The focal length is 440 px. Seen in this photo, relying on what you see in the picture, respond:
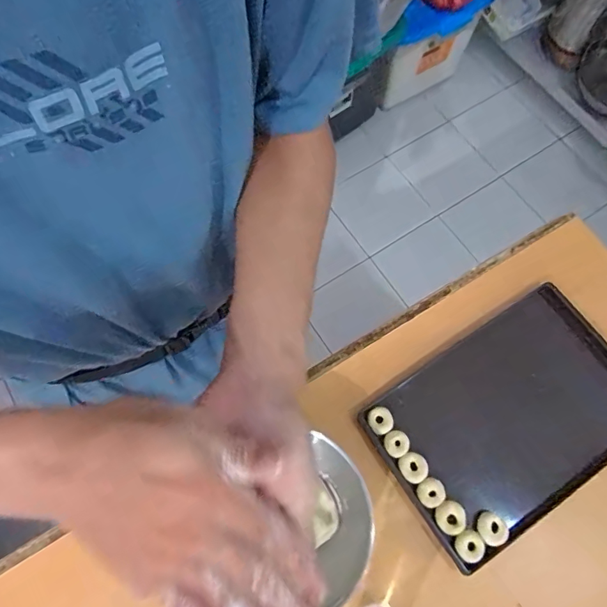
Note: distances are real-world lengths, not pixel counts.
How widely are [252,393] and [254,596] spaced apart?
0.108 meters

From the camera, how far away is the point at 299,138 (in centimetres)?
34.7

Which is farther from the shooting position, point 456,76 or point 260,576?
point 456,76

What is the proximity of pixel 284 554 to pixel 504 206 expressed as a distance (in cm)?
174.3

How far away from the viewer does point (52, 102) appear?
19.2cm

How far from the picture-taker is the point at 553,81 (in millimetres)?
1609

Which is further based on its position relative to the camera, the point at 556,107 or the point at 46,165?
the point at 556,107

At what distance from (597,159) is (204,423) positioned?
1.825 metres

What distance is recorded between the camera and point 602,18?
146.8cm

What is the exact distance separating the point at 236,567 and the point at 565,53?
1972 mm

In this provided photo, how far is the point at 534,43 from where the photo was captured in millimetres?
1636

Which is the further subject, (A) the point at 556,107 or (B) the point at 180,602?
(A) the point at 556,107

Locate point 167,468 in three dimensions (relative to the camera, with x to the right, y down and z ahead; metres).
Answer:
(-0.071, 0.086, 0.232)

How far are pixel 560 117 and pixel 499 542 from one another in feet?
5.175

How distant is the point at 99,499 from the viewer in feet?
0.754

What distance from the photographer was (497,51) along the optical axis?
65.67 inches

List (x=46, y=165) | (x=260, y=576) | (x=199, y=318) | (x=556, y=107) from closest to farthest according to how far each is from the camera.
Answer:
(x=46, y=165) < (x=260, y=576) < (x=199, y=318) < (x=556, y=107)

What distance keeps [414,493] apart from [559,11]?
178.5 centimetres

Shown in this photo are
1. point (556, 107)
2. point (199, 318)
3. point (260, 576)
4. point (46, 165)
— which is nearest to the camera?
point (46, 165)

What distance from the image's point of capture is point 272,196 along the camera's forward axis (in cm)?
34.1

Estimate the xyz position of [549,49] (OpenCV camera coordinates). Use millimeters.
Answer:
(896, -926, 1619)

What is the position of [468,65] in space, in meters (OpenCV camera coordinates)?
(0.629, -0.911, 1.699)

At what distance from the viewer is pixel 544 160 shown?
5.524 ft
